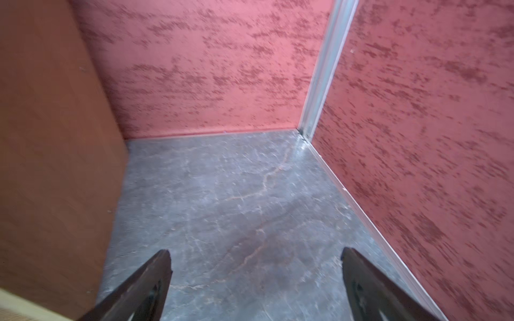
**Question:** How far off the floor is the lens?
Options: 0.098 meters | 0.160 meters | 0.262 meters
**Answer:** 0.262 meters

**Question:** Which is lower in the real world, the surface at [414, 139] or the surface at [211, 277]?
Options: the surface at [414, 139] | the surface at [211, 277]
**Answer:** the surface at [211, 277]

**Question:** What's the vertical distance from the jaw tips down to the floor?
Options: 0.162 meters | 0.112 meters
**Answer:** 0.162 meters

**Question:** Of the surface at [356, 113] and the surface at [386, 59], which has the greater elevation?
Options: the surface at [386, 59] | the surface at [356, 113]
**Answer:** the surface at [386, 59]

